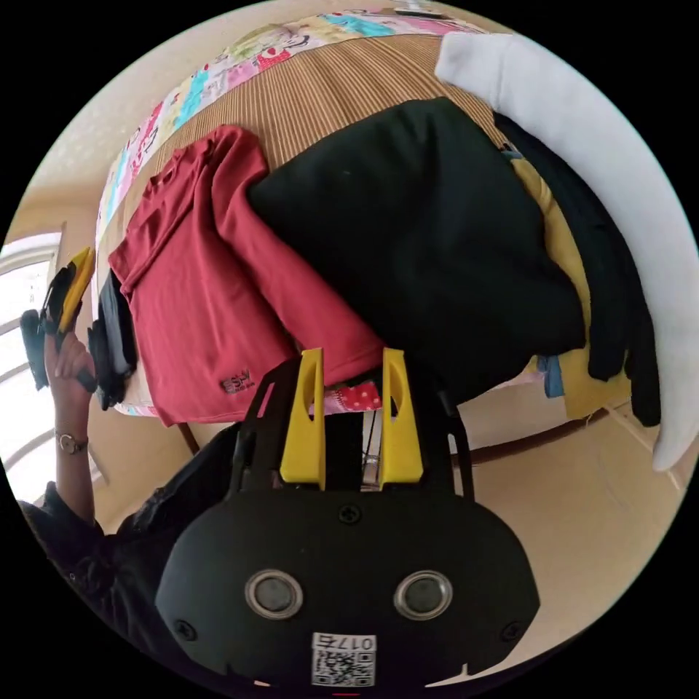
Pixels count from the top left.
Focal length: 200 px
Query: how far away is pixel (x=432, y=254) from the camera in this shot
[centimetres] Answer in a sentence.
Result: The estimated depth of pixel (x=432, y=254) from the camera is 17.3 cm.
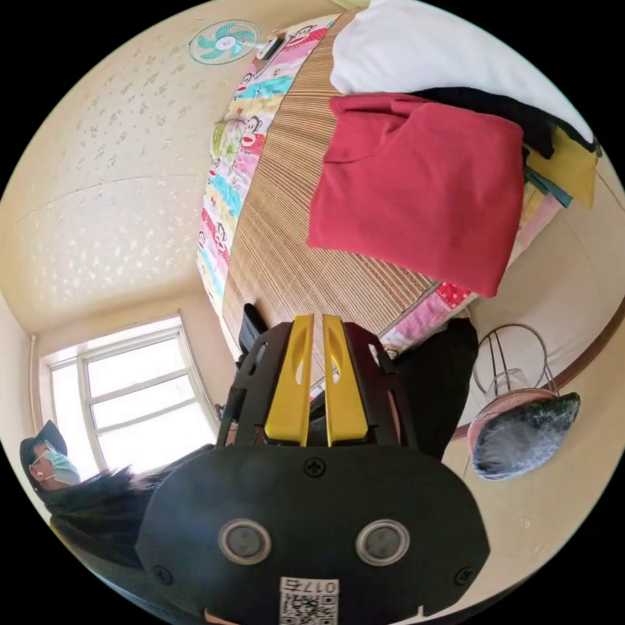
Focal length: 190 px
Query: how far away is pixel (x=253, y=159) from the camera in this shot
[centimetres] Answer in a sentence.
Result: The estimated depth of pixel (x=253, y=159) from the camera is 64.8 cm.
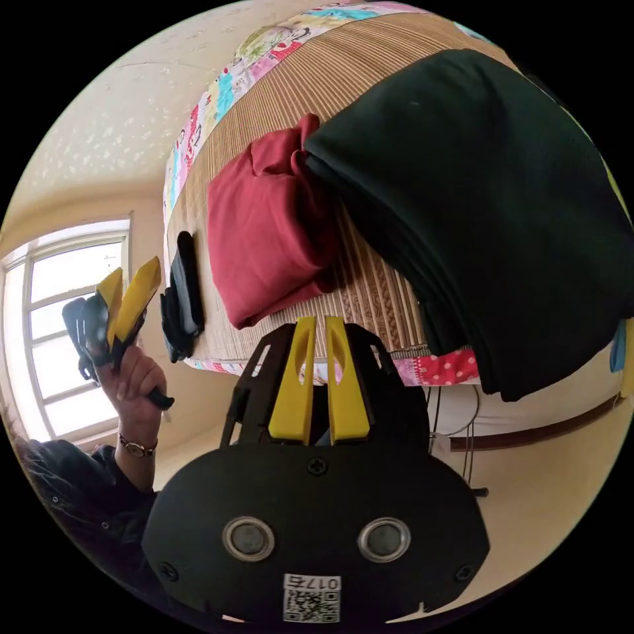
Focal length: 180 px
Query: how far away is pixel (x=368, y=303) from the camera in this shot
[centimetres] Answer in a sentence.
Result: The estimated depth of pixel (x=368, y=303) from the camera is 22.2 cm.
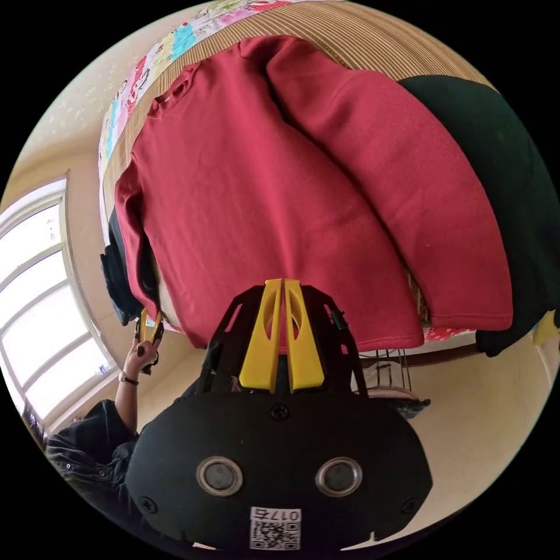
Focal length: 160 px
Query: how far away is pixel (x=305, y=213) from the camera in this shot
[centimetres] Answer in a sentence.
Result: The estimated depth of pixel (x=305, y=213) from the camera is 16.0 cm.
